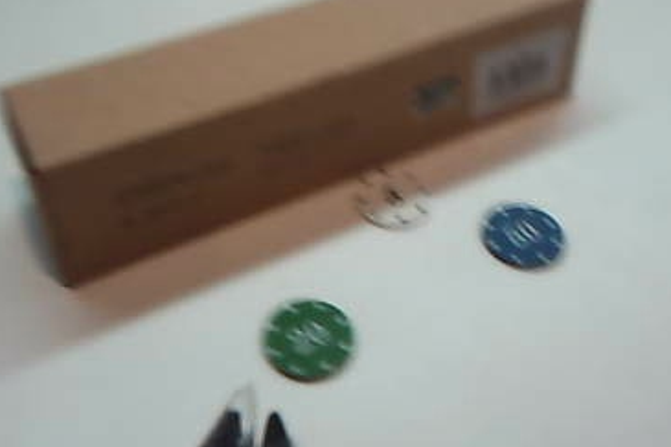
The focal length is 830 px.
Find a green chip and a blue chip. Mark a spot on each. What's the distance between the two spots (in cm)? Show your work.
Green chip: at (307, 339), depth ≈ 34.3 cm
Blue chip: at (521, 234), depth ≈ 38.8 cm
Gap in the image plane ≈ 10.5 cm
Depth gap = 38.8 − 34.3 = 4.5 cm
Straight-line distance = √(gap in the image plane² + depth gap²) = √(10.5² + 4.5²) = 11.4 cm
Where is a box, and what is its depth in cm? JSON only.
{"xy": [157, 146], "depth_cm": 34.6}
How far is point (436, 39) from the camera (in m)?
0.395
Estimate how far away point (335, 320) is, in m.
0.350
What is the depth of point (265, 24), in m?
0.403
